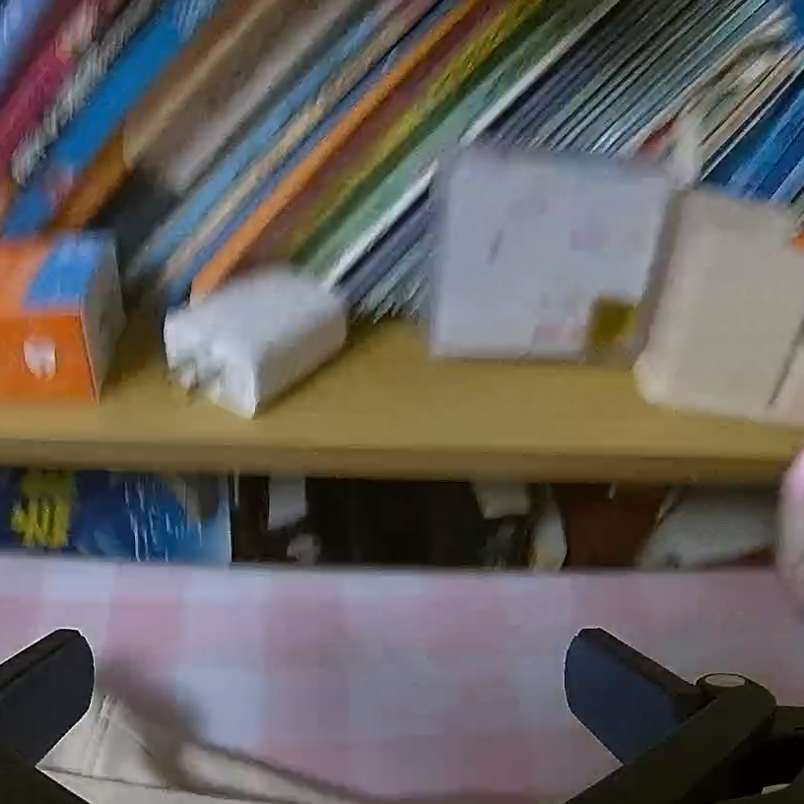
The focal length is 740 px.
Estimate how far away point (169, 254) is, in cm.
26.8
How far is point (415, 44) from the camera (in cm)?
21.6
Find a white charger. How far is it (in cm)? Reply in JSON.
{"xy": [242, 345], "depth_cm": 23.3}
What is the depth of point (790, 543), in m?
0.22
